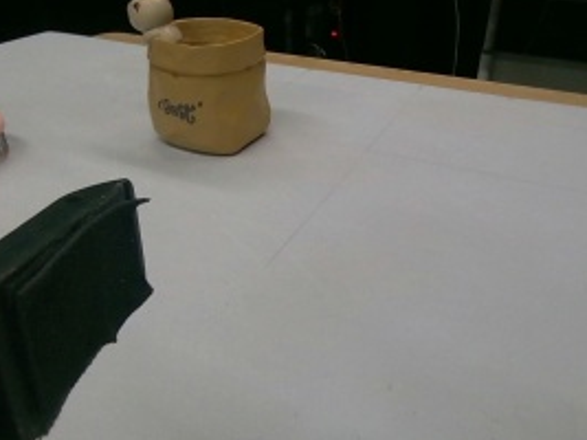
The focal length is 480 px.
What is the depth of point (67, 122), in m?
0.38
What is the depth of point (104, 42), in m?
0.58
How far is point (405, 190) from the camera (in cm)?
29.3
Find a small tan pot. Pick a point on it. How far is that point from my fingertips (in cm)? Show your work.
Where the fingertips would meet: pixel (373, 210), depth ≈ 11.2 cm
Small tan pot: pixel (207, 100), depth ≈ 30.5 cm
Ahead = object depth - fingertip depth = 30.5 - 11.2 = 19.3 cm
Right of the fingertips ≈ -9.0 cm
Down from the fingertips ≈ -5.9 cm
Total distance = √(ahead² + right² + down²) = √(19.3² + (-9.0)² + (-5.9)²) = 22.1 cm
